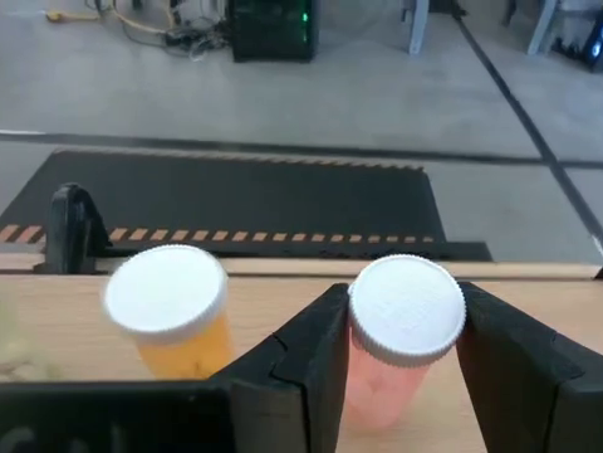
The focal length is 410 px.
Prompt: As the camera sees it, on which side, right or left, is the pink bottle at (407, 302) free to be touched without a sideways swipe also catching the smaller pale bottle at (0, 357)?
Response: right

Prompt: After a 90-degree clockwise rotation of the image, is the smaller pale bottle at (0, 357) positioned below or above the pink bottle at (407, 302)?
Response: above

